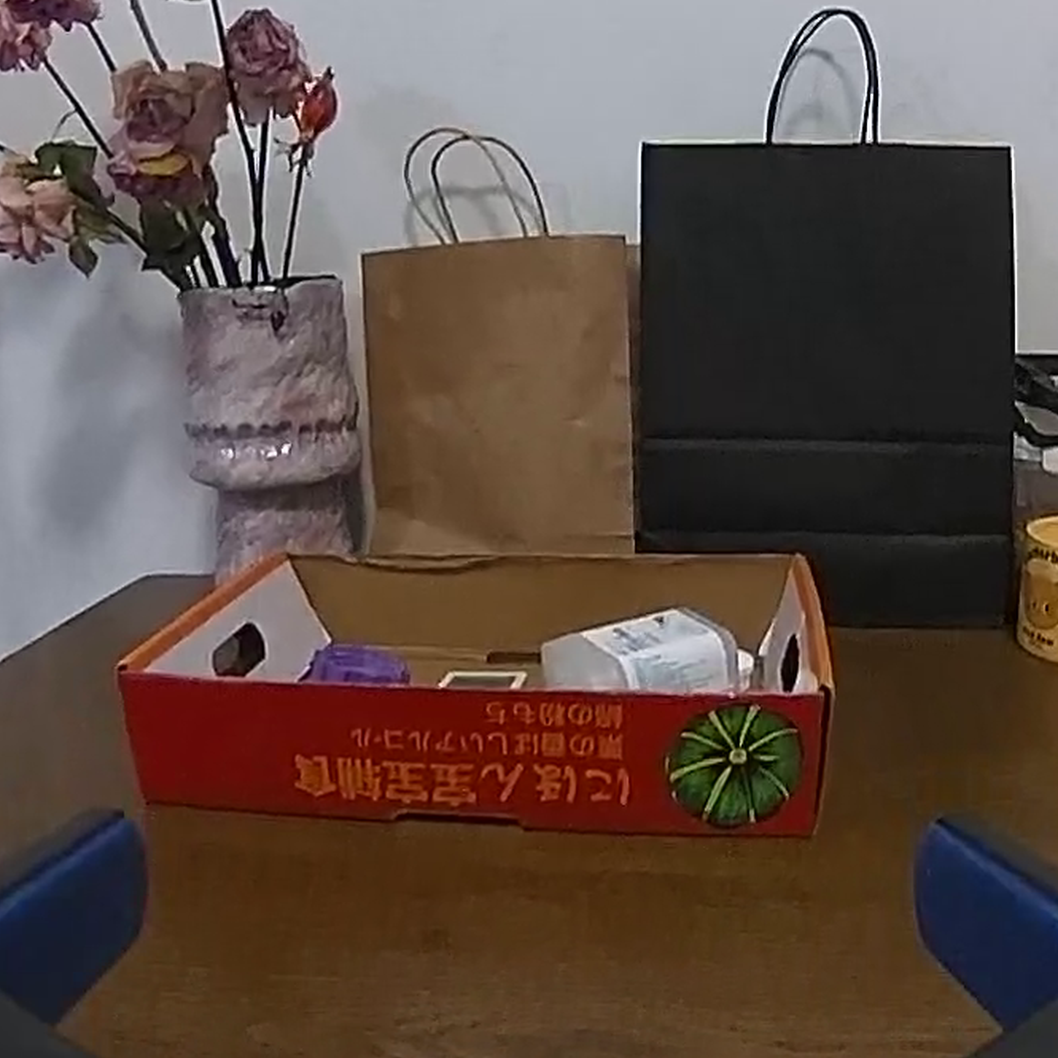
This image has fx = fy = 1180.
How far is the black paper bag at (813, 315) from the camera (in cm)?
79.5
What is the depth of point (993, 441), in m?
0.746
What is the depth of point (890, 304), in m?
0.745
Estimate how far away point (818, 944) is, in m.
0.423
